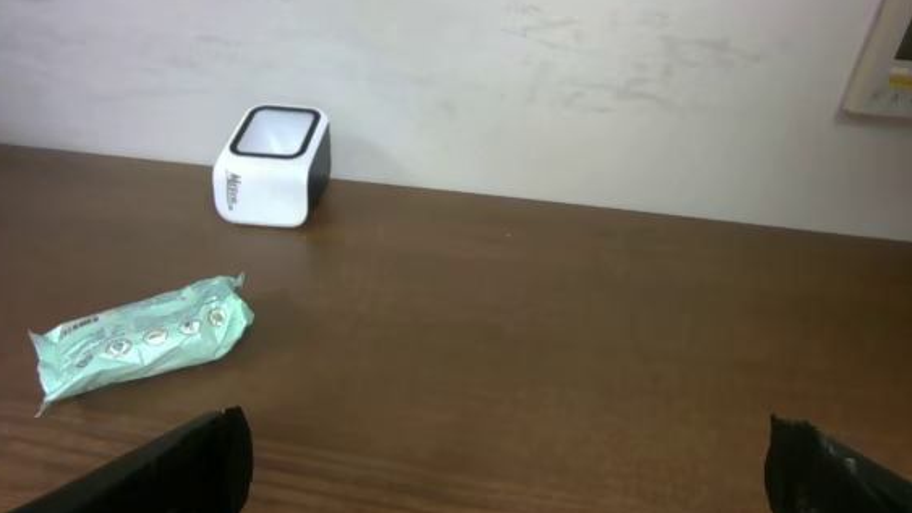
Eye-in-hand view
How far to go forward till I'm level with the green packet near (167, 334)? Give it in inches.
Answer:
7.8 inches
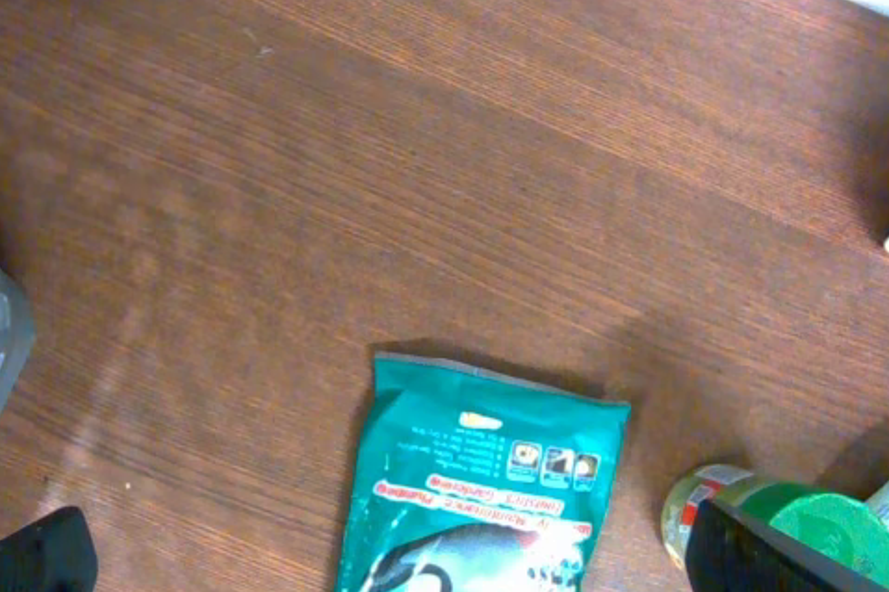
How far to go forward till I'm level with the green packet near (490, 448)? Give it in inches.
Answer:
7.2 inches
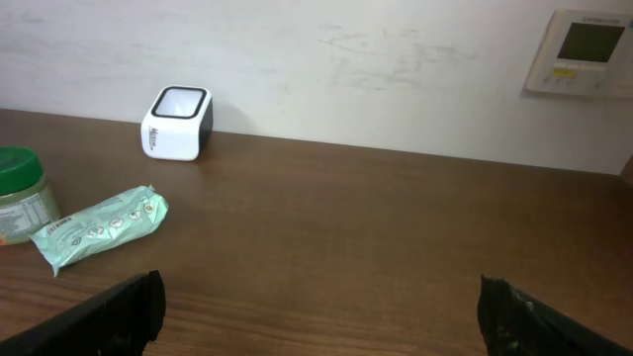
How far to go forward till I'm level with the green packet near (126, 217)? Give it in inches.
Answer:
8.4 inches
